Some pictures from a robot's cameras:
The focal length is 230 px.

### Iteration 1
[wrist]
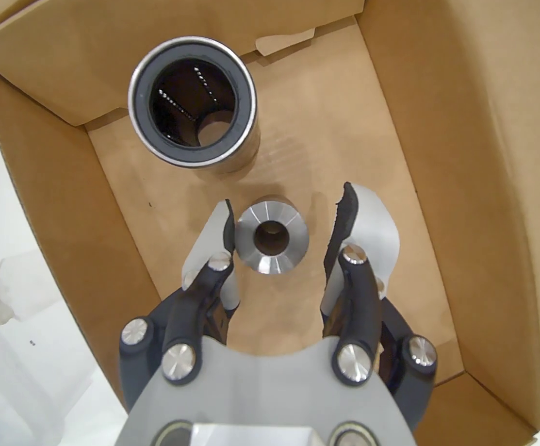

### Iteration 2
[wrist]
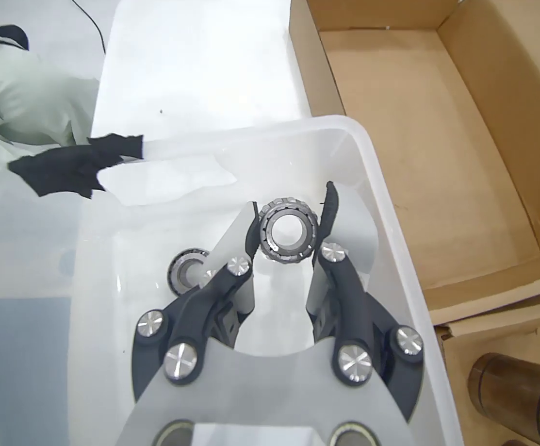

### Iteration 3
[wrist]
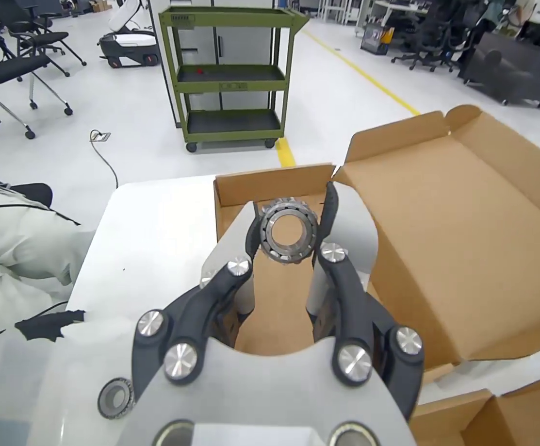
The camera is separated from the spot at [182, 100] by 136.8 centimetres.
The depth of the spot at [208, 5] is 112.8 centimetres.
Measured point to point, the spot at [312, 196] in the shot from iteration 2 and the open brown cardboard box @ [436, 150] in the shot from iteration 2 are 14.3 centimetres apart.
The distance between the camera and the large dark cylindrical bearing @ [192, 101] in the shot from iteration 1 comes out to 11.8 centimetres.
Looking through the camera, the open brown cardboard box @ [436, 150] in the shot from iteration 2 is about 21.9 centimetres away.
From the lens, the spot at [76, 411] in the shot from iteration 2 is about 16.7 centimetres away.
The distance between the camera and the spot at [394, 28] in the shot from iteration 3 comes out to 286.6 centimetres.
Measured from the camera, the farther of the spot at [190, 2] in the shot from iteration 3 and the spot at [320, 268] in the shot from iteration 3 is the spot at [190, 2] in the shot from iteration 3.
